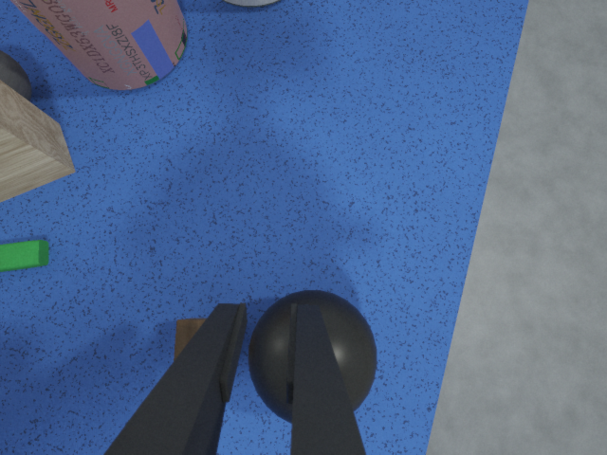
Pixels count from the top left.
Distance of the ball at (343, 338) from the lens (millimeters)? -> about 132 millimeters
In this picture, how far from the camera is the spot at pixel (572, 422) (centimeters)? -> about 74.1 centimeters
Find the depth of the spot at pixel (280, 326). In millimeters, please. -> about 136 millimeters
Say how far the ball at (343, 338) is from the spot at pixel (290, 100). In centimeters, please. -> about 14.8 centimeters
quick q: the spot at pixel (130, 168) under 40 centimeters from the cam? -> yes
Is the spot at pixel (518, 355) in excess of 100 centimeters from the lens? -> no
